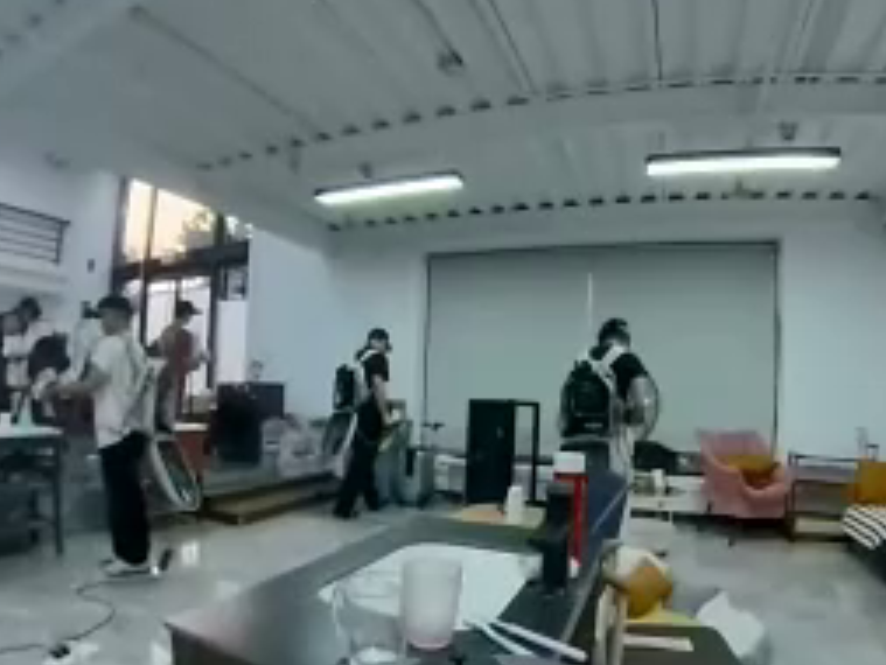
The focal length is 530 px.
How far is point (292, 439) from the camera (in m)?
5.132
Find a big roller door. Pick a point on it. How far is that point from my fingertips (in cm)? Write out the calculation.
Where the fingertips would meet: pixel (491, 638), depth ≈ 11.0 cm
Big roller door: pixel (695, 309), depth ≈ 451.2 cm
Ahead = object depth − fingertip depth = 451.2 − 11.0 = 440.2 cm
Right of the fingertips ≈ 215.7 cm
Down from the fingertips ≈ -83.1 cm
Total distance = √(ahead² + right² + down²) = √(440.2² + 215.7² + (-83.1)²) = 497.2 cm
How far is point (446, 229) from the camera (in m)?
5.066
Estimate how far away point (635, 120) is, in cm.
276.4
